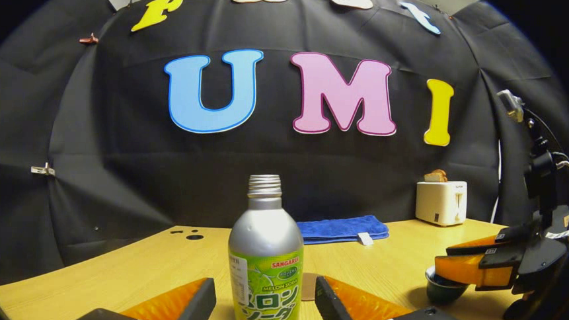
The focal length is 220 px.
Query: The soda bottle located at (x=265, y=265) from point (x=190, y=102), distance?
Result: Roughly 613 mm
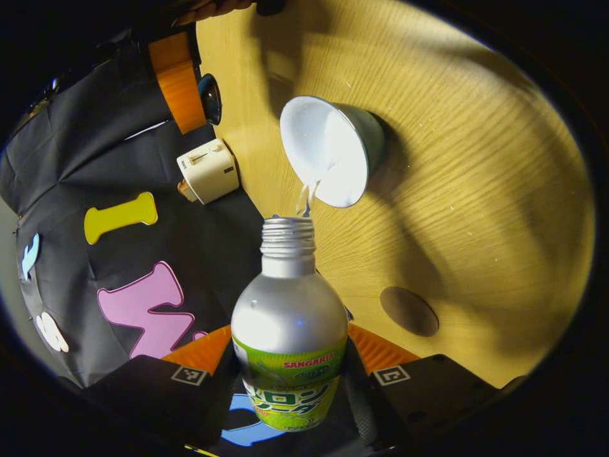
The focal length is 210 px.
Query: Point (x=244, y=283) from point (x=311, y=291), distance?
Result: Roughly 465 mm
